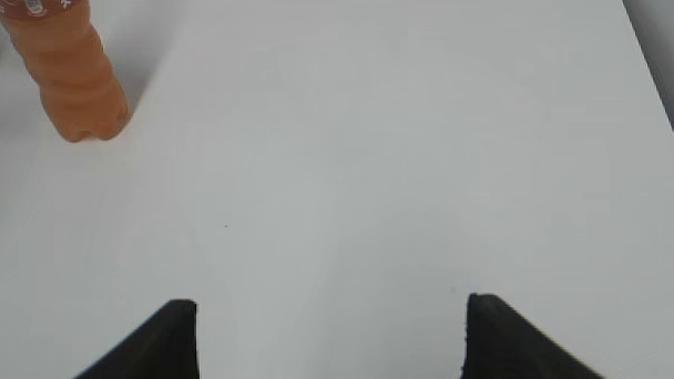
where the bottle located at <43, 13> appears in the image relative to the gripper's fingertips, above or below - Above.
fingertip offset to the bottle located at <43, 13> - Left 16.8 centimeters, up 5.3 centimeters, forward 25.3 centimeters.
